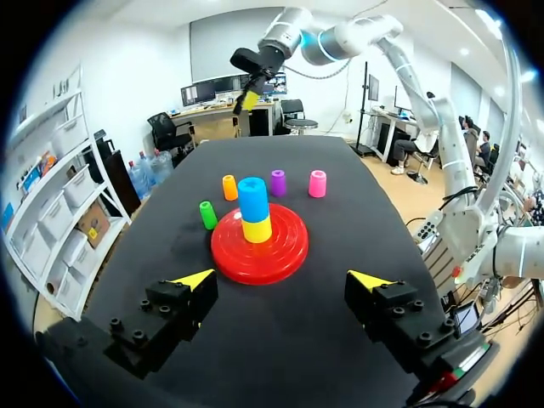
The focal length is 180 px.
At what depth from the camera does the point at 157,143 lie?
5.559 feet

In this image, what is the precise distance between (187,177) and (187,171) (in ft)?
0.156

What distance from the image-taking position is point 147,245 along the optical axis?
0.300 metres

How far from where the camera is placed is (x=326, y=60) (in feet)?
1.126

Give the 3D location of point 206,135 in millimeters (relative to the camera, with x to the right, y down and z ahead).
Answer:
(-696, -676, 1481)

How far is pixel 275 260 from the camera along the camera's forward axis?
260mm

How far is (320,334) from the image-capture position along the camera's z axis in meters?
0.188

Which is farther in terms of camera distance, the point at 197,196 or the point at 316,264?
the point at 197,196

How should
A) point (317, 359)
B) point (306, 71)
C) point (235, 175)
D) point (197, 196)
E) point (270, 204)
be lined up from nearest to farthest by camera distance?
point (317, 359) → point (270, 204) → point (197, 196) → point (235, 175) → point (306, 71)

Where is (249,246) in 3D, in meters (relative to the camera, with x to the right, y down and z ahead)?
(-0.050, 0.063, 0.279)

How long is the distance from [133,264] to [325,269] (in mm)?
371

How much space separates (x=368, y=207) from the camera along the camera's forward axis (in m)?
0.387

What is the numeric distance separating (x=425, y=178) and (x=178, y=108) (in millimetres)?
3698

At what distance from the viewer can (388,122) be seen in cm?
184.3

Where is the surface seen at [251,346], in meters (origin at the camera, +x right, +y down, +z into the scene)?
(-0.037, 0.177, 0.176)

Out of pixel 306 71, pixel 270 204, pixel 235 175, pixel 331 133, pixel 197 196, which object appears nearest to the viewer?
pixel 270 204

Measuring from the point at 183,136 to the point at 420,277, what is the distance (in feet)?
7.947

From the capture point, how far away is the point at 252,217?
254 mm

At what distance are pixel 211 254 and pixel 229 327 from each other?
137 mm

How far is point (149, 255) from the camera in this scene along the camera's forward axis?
0.280 m

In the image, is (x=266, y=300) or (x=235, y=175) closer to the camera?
(x=266, y=300)

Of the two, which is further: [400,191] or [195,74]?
[195,74]

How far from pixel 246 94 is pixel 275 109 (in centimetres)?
224.4
